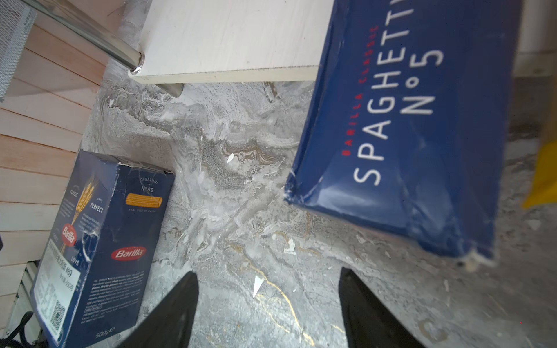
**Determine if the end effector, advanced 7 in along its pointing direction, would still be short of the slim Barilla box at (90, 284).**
nope

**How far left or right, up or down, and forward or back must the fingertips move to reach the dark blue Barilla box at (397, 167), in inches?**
right 2 in, up 2 in, back 0 in

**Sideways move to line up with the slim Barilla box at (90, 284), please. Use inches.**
left 8 in

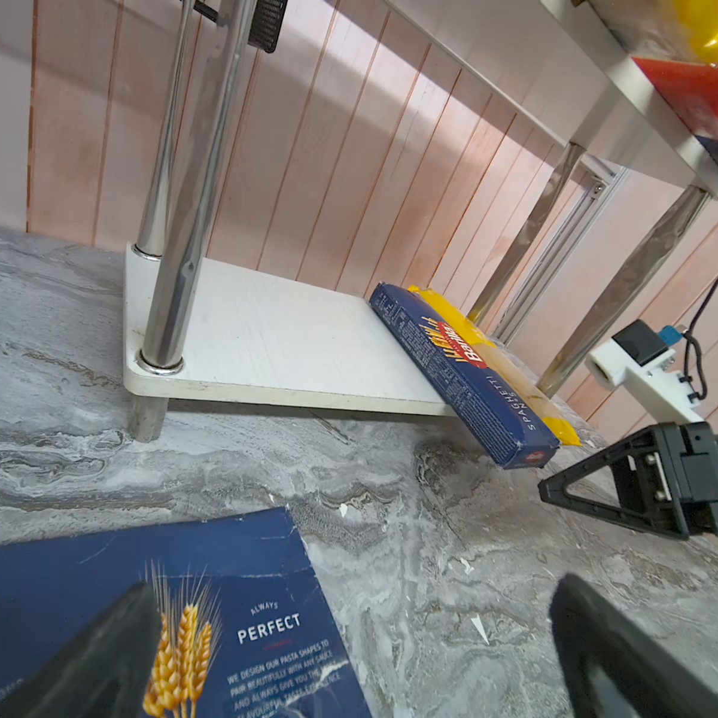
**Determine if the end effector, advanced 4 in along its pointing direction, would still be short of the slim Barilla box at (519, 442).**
yep

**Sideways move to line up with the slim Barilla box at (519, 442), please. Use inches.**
right 5 in

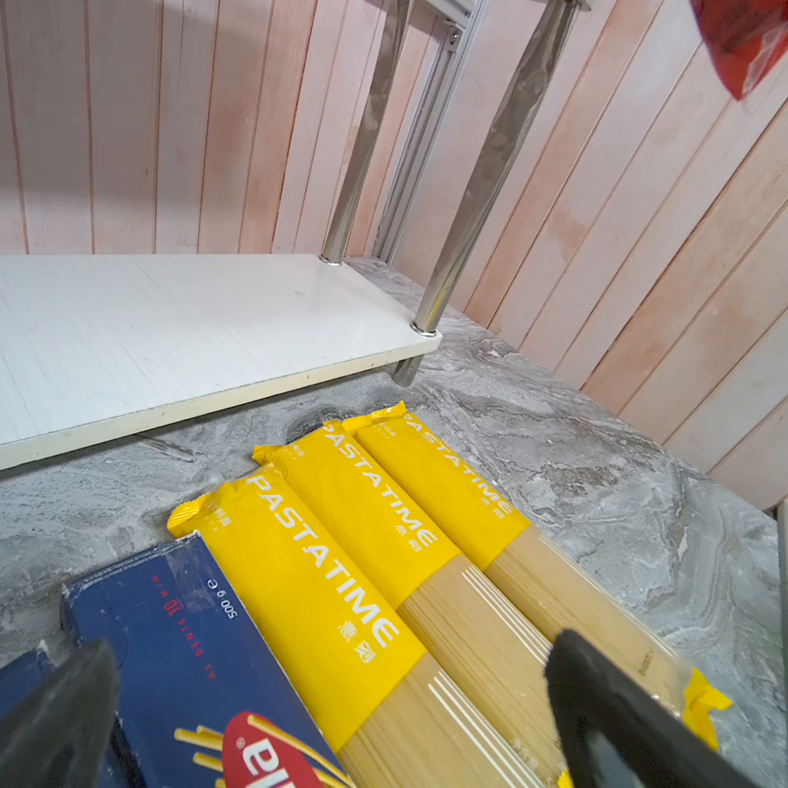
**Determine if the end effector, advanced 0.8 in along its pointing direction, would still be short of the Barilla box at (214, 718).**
yep

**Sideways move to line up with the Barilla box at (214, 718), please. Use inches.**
left 2 in

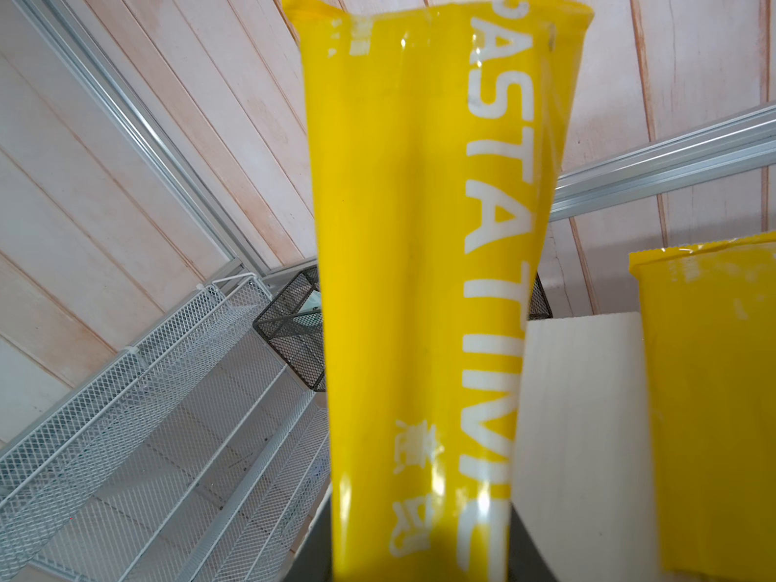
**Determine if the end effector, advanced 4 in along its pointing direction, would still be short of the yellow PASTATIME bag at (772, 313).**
nope

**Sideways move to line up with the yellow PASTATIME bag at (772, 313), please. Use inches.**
right 6 in

